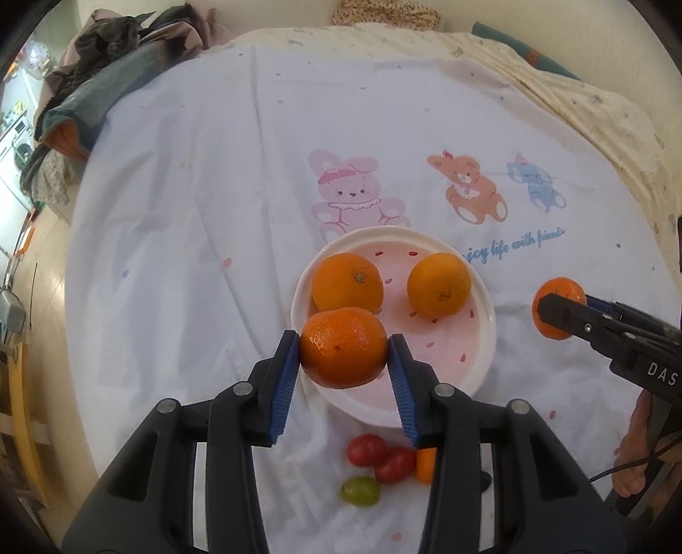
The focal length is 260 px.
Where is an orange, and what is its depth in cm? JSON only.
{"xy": [344, 343], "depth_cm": 10.7}
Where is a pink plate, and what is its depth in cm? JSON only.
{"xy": [458, 345], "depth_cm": 23.8}
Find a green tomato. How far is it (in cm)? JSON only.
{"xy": [358, 491], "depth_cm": 15.3}
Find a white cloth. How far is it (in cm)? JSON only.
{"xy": [197, 231], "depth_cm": 25.8}
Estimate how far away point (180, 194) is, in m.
0.275
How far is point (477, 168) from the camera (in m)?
0.346
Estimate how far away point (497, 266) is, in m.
0.275
